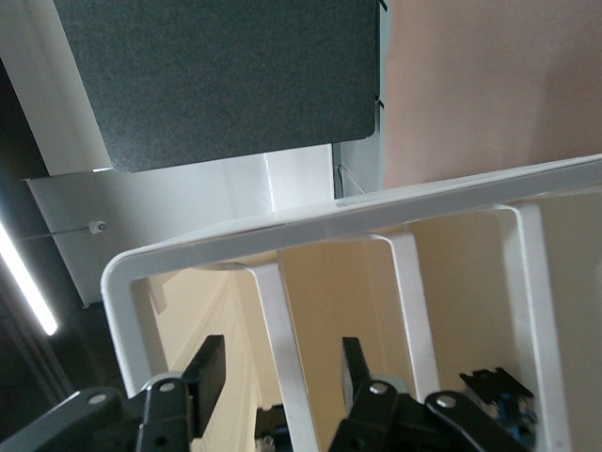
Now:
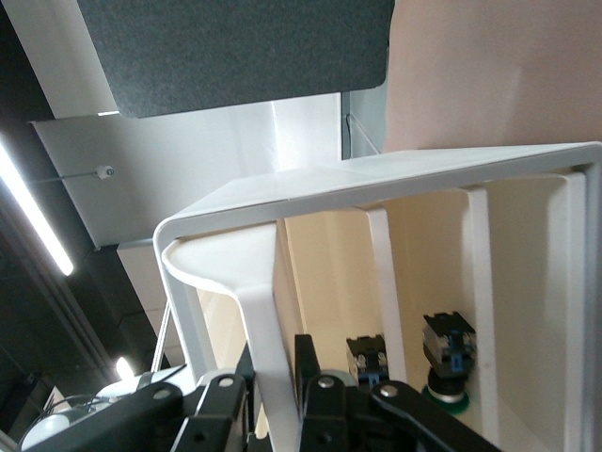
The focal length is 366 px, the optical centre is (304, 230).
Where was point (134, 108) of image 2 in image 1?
[128, 163]
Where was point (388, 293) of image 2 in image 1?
[422, 347]
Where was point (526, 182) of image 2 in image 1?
[575, 200]
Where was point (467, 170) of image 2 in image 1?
[516, 181]
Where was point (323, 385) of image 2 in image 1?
on the gripper
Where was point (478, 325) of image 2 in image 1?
[540, 386]
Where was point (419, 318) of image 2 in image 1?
[454, 380]
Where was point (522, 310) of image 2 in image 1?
[582, 363]
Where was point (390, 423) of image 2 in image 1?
on the gripper
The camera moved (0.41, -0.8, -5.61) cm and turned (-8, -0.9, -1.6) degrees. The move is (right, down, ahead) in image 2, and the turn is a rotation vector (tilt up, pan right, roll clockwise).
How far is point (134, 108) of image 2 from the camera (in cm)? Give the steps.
In image 1: (128, 163)
Lens distortion: small
Corrected for the turn = (128, 163) rotated by (8, 0.9, 1.6) degrees = (131, 104)
Disparity in y = 104 - 108 = -4 px, too small to triangulate
Depth by eye ≈ 255.3 cm
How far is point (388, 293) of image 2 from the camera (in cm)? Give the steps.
In image 1: (422, 347)
Lens distortion: small
Corrected for the turn = (422, 347) rotated by (8, 0.9, 1.6) degrees = (422, 296)
Disparity in x = 422 - 388 = 34 px
Pixels from centre = 422 - 304 = 118 px
Depth = (focal length × move right - pixels from centre × move ahead) / disparity = (366 × 0.41 - 118 × (-5.61)) / 34 = (150.06 - (-661.98)) / 34 = 812.04 / 34 = 23.9 cm
